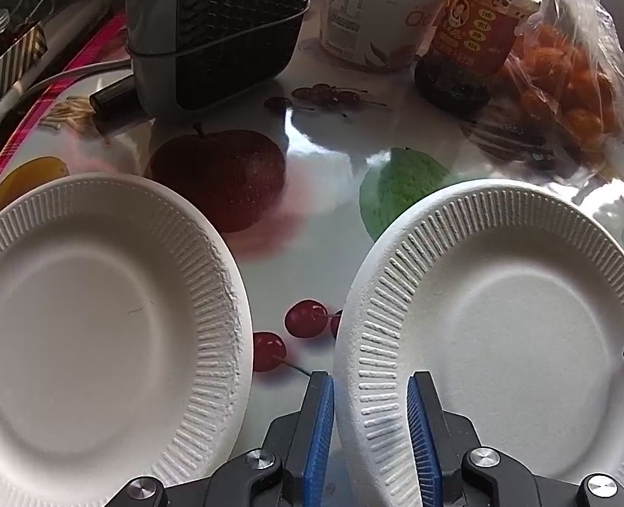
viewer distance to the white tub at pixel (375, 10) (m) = 0.249
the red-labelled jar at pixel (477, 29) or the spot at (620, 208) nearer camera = red-labelled jar at pixel (477, 29)
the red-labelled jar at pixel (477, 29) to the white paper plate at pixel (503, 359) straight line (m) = 0.219
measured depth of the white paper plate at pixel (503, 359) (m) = 0.141
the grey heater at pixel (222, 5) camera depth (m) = 0.169
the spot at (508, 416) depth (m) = 0.131
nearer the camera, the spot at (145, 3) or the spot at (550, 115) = spot at (145, 3)
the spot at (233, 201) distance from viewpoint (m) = 0.204
